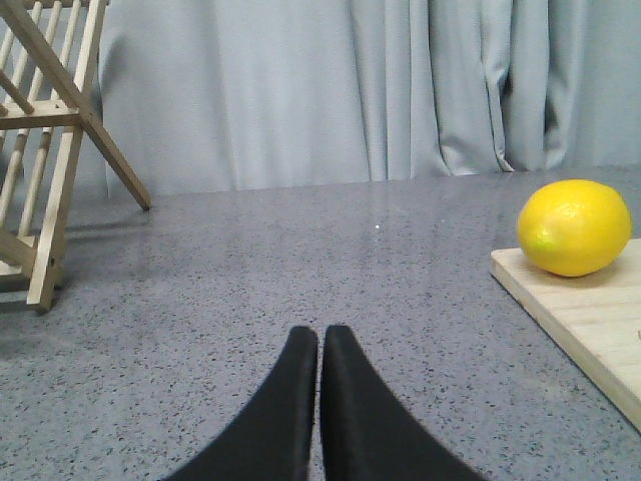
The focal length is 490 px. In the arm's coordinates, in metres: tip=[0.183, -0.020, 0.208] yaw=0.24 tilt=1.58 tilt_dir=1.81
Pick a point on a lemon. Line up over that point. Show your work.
Lemon: at (575, 222)
Going straight down, the gripper lands: below the image
Gap right in the image ≈ 0.161 m
Gap up in the image ≈ 0.195 m
Image right, in the arm's axes = (cos(yaw), sin(yaw)) = (cos(0.24), sin(0.24)) = (0.971, 0.238)
Image up, in the arm's axes = (-sin(yaw), cos(yaw)) = (-0.238, 0.971)
Move = gap right * image right + gap up * image up = 0.161 * (0.971, 0.238) + 0.195 * (-0.238, 0.971) = (0.110, 0.228) m
New position = tip + move = (0.183, -0.020) + (0.110, 0.228) = (0.293, 0.208) m
Distance to move = sqrt(0.110^2 + 0.228^2) = 0.253 m
Lined up before moving (within 0.02 m)? 0.253 >= 0.02, so no
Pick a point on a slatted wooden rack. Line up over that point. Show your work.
Slatted wooden rack: at (56, 79)
Going straight down, the gripper lands: below the image
Gap right in the image ≈ -0.211 m
Gap up in the image ≈ 0.333 m
Image right, in the arm's axes = (cos(yaw), sin(yaw)) = (cos(0.24), sin(0.24)) = (0.971, 0.238)
Image up, in the arm's axes = (-sin(yaw), cos(yaw)) = (-0.238, 0.971)
Move = gap right * image right + gap up * image up = -0.211 * (0.971, 0.238) + 0.333 * (-0.238, 0.971) = (-0.284, 0.273) m
New position = tip + move = (0.183, -0.020) + (-0.284, 0.273) = (-0.101, 0.253) m
Distance to move = sqrt((-0.284)^2 + 0.273^2) = 0.394 m
Lined up before moving (within 0.02 m)? 0.394 >= 0.02, so no
